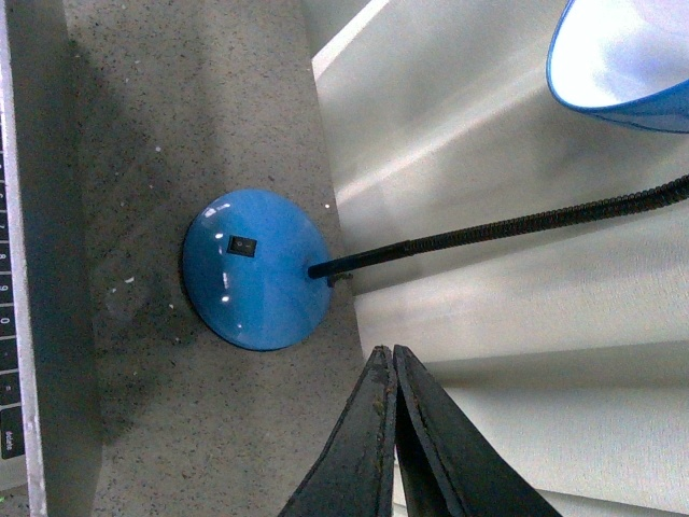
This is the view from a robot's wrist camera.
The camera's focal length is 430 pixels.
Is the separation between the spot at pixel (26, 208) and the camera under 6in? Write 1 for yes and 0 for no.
1
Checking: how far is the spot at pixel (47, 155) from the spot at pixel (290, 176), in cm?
approx 28.1cm
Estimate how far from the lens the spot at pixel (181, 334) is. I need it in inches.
The spot at pixel (181, 334) sits about 12.5in away.
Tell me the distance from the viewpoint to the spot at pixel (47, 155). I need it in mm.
I'd say 150mm.
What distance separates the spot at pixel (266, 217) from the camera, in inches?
It's 14.3in away.
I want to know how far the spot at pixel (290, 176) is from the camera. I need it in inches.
I'd estimate 16.6in.
